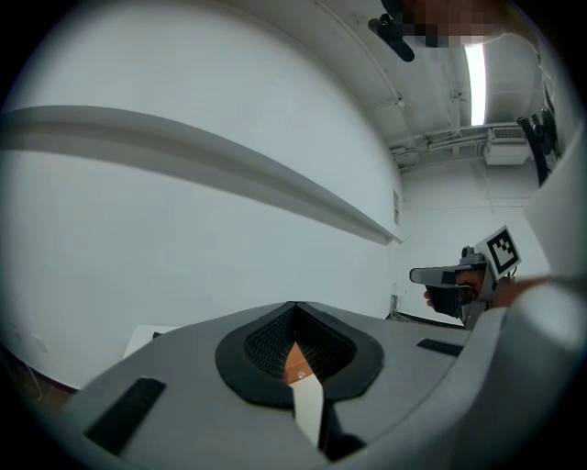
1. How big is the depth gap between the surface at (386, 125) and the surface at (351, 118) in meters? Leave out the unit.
0.480
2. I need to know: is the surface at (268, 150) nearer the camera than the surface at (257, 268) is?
Yes
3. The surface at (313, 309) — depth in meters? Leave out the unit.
0.095
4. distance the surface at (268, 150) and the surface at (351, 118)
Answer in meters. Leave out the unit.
1.206
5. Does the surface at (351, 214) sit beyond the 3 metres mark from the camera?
No
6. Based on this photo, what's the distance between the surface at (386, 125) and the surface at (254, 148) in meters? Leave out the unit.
2.372
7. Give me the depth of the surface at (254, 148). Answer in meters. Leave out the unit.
0.519
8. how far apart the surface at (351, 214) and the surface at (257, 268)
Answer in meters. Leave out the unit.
0.959
